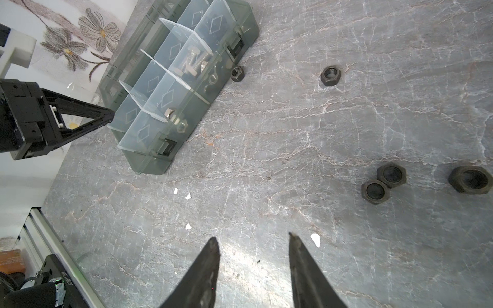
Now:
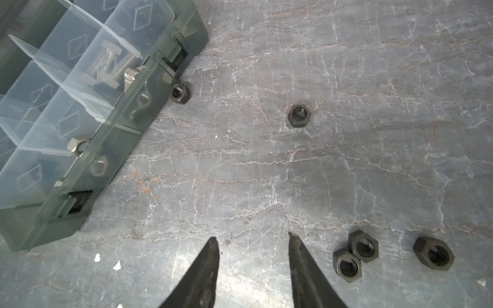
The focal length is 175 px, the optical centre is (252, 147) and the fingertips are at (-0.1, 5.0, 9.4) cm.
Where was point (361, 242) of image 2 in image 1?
[388, 170]
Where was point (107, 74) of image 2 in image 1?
[191, 66]
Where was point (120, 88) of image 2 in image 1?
[197, 75]
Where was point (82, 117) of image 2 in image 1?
[175, 93]
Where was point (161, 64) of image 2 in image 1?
[226, 51]
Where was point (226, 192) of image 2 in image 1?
[269, 140]
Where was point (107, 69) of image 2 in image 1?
[191, 63]
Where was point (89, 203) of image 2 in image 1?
[173, 151]
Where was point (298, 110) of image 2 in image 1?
[329, 70]
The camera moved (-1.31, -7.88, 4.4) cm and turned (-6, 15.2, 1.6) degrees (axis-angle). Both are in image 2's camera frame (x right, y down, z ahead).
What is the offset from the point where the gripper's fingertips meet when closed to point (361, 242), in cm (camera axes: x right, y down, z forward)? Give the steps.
Same point in image 1: (388, 170)
Lens distortion: small
Corrected for the turn = (388, 170) rotated by (6, -15.2, -1.6) degrees = (325, 147)
Shift in y = 147 - 242 = -95 px
Pixels from centre = 147 - 147 = 0 px
Depth = (focal length · move down - pixels from centre · move ahead) / shift = (175 · (-7.88) - 0 · 4.4) / (-95) = (-1379 - 0) / (-95) = -1379 / (-95) = 14.5 cm
Right of the camera ≈ 9.0 cm
Down from the camera ≈ 7.4 cm
From the fingertips = (right, down, depth) - fingertips = (9.0, 7.4, 14.5) - (-0.1, 5.0, 9.4) = (9.1, 2.4, 5.1) cm
Between the fingers? no
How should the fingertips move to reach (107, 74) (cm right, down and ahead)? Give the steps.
Same point in image 1: (191, 66)
Lens distortion: small
Corrected for the turn = (191, 66) rotated by (6, -15.2, -1.6) degrees = (123, 31)
Shift in y = 31 - 74 = -43 px
Pixels from centre = 31 - 147 = -116 px
Depth = (focal length · move down - pixels from centre · move ahead) / shift = (175 · (-7.88) - (-116) · 4.4) / (-43) = (-1379 - (-510.4)) / (-43) = -868.6 / (-43) = 20.2 cm
Right of the camera ≈ -16.8 cm
Down from the camera ≈ -8.0 cm
From the fingertips = (right, down, depth) - fingertips = (-16.8, -8.0, 20.2) - (-0.1, 5.0, 9.4) = (-16.7, -13.0, 10.8) cm
Between the fingers? no
